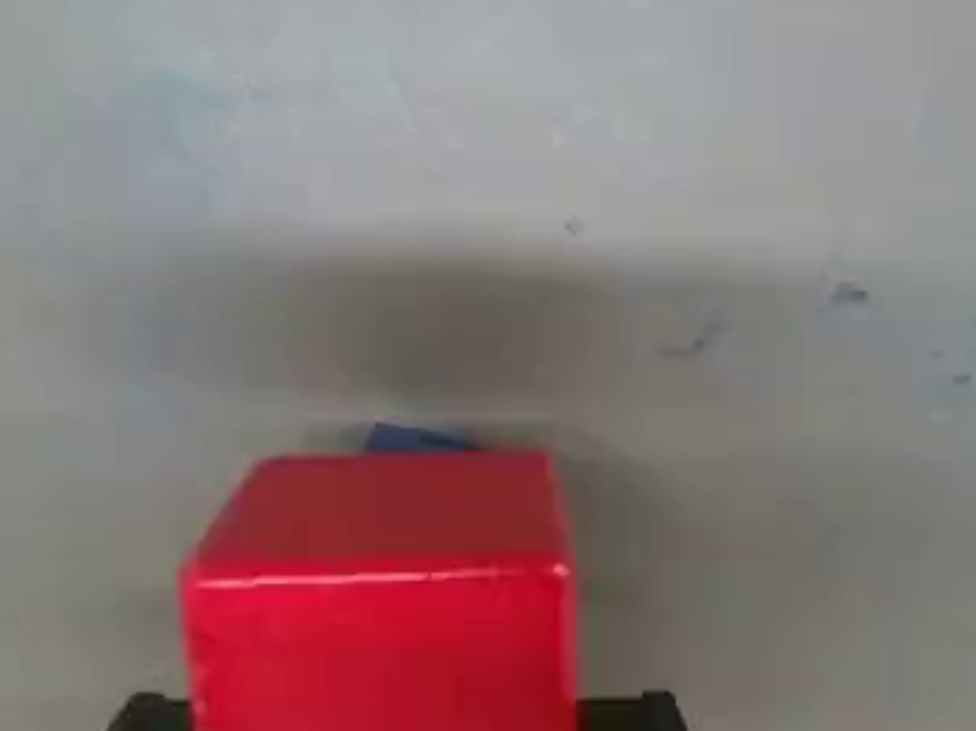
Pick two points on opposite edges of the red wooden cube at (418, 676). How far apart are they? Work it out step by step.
Actual size ≈ 4.4 cm
Endpoints: (187, 676), (576, 676)
Size in the image = 576 - 187 = 389 px
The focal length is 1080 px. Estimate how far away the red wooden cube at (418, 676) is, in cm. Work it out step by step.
Depth = focal length × actual size / size in the image = 1080 × 4.4 / 389 = 12.2 cm
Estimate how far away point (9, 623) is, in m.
0.24
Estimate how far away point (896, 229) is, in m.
0.23
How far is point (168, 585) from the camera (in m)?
0.24
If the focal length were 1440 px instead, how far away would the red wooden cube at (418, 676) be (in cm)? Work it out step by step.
Depth = focal length × actual size / size in the image = 1440 × 4.4 / 389 = 16.3 cm
